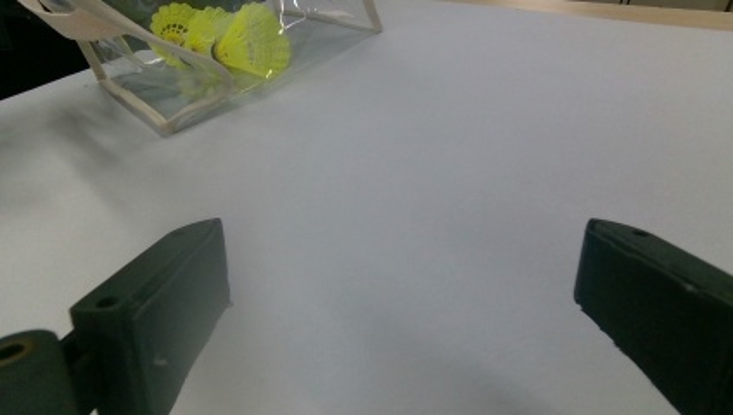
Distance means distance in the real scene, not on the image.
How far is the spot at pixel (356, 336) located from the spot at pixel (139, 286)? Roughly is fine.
Approximately 106 millimeters.

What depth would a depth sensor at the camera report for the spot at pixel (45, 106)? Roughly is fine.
Close to 405 millimeters.

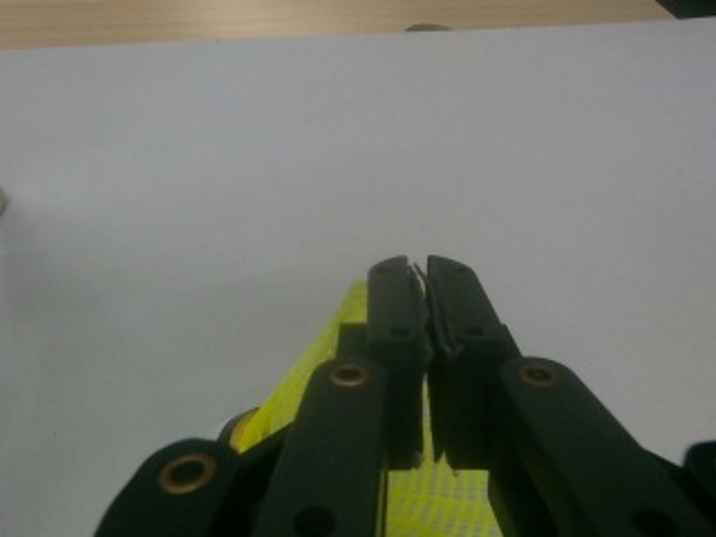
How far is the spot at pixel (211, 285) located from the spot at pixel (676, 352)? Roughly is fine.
Approximately 188 millimeters.

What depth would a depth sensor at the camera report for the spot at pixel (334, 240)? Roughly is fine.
Close to 203 millimeters.

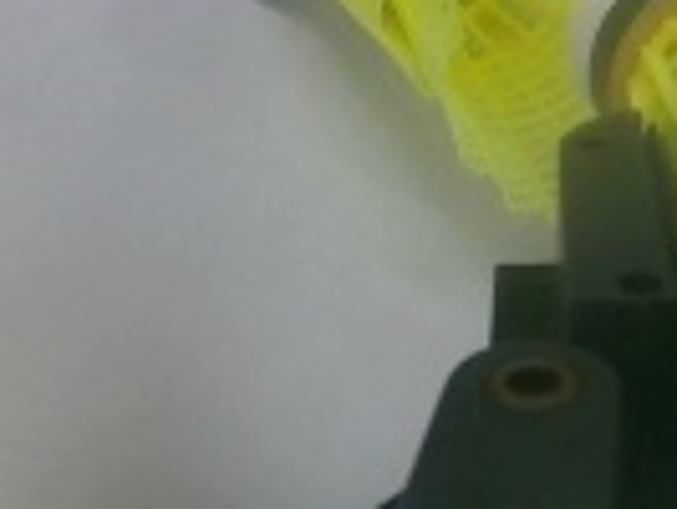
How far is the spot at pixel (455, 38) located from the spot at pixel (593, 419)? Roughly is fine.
Approximately 114 millimeters.

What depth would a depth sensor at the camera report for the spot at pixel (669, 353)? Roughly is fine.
Close to 79 millimeters.

